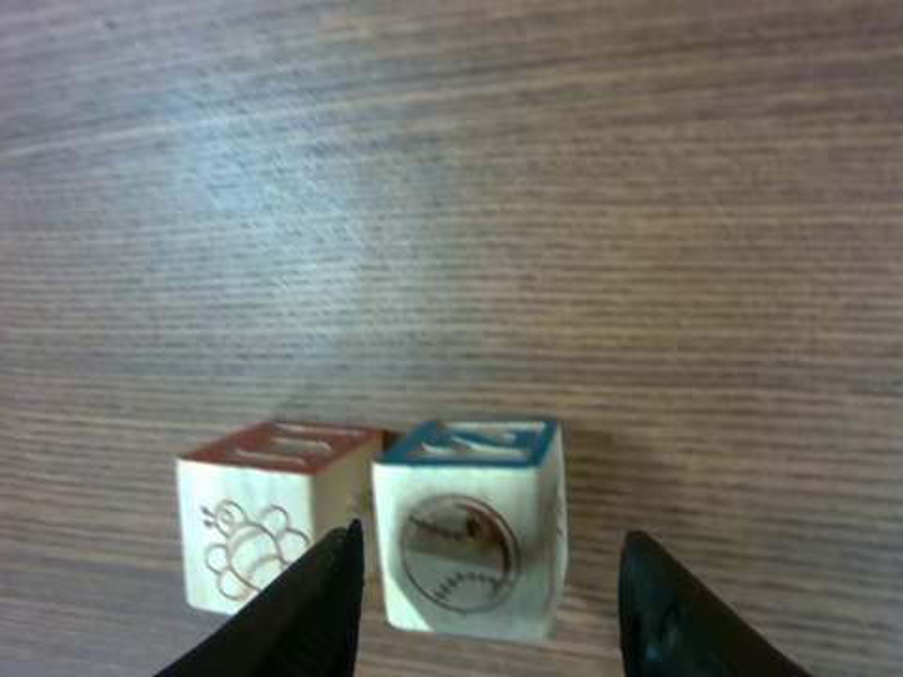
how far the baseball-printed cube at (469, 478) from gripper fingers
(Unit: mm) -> 13
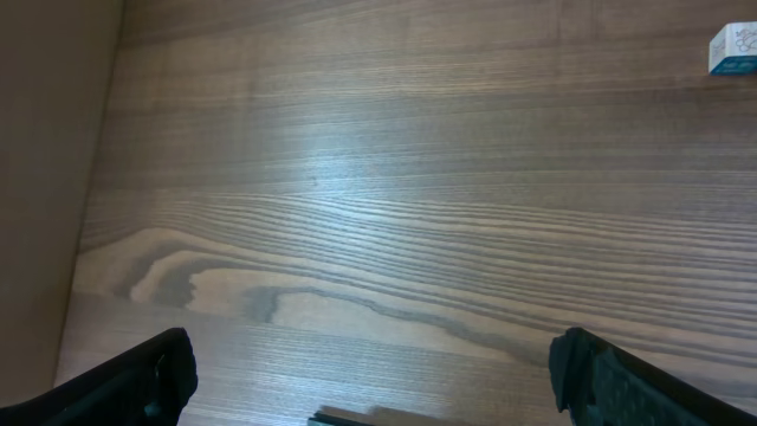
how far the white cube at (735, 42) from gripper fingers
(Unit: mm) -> 418
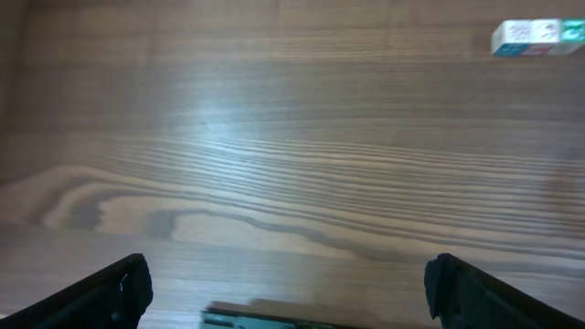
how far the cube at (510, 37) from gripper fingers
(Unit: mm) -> 421
